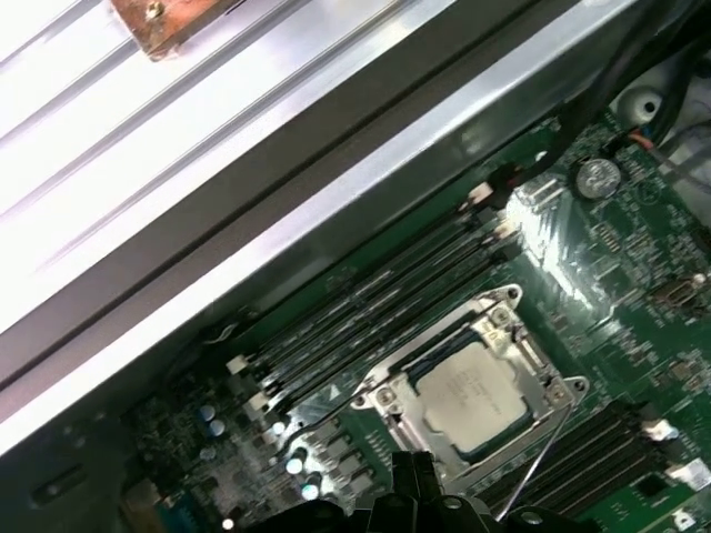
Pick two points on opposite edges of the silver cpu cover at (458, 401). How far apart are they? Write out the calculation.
Actual size ≈ 8.2 cm
Endpoints: (399, 444), (536, 346)
Size in pixels = √((536 − 399)² + (444 − 346)²) = 168 px
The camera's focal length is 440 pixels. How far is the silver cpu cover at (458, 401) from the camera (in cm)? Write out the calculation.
Distance from the camera = focal length × actual size / size in pixels = 440 × 8.2 / 168 = 21.5 cm
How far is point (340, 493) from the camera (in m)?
0.223
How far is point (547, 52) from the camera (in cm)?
7.7
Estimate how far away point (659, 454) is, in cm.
20.0
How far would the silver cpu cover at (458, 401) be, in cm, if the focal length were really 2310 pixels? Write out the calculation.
Distance from the camera = focal length × actual size / size in pixels = 2310 × 8.2 / 168 = 112.8 cm
